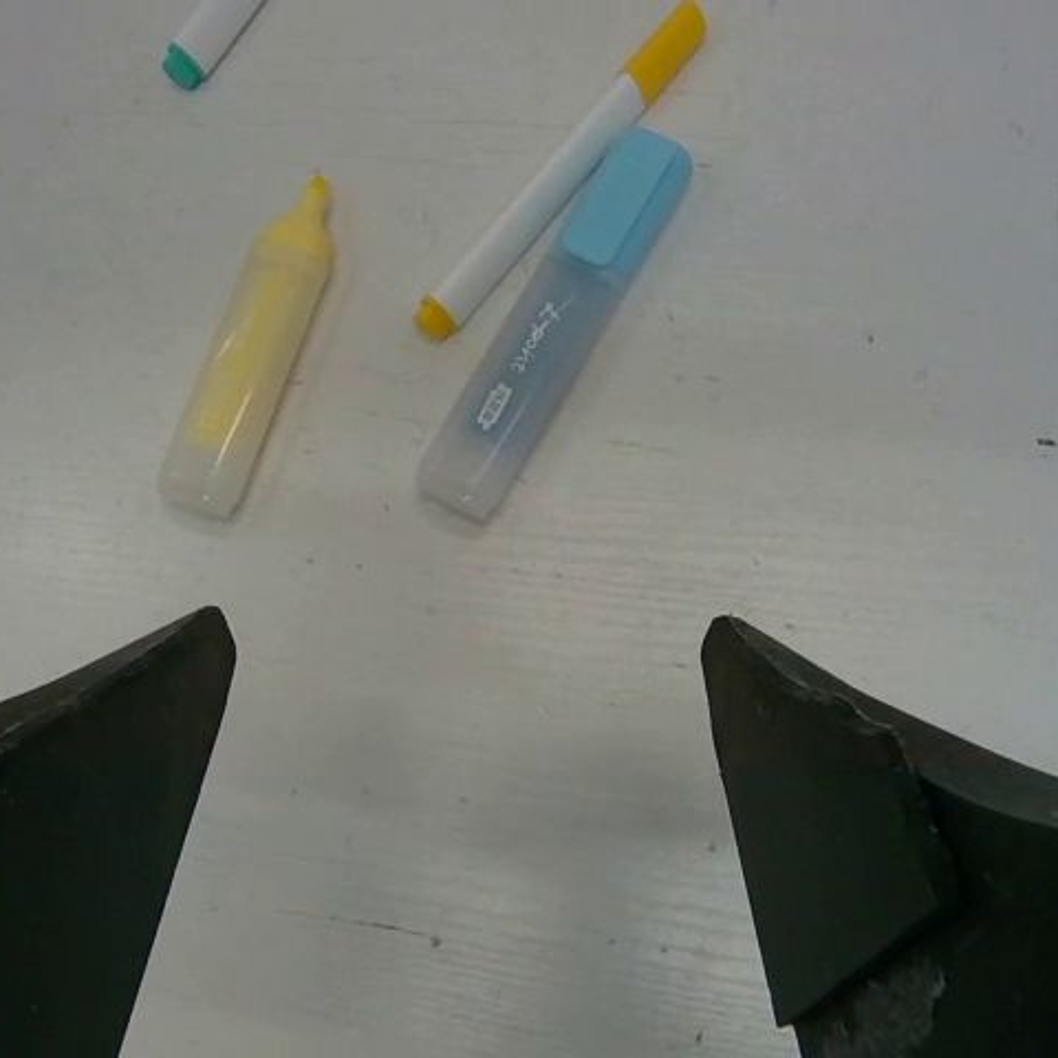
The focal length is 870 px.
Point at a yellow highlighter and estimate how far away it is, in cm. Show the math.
Pixel: (247, 355)
Endpoints: (190, 512), (324, 177)
Apparent size = √((324 − 190)² + (512 − 177)²) = 361 px
Real size ≈ 10.5 cm
Depth = focal length × real size ÷ apparent size = 870 × 10.5 ÷ 361 = 25.3 cm
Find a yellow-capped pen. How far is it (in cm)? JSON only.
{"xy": [567, 166], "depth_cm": 24.6}
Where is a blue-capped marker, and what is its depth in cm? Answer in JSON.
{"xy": [556, 331], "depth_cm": 23.0}
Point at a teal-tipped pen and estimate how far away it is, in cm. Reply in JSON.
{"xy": [210, 36], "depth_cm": 26.9}
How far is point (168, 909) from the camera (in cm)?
22.5
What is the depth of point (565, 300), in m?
0.231
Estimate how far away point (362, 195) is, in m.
0.258
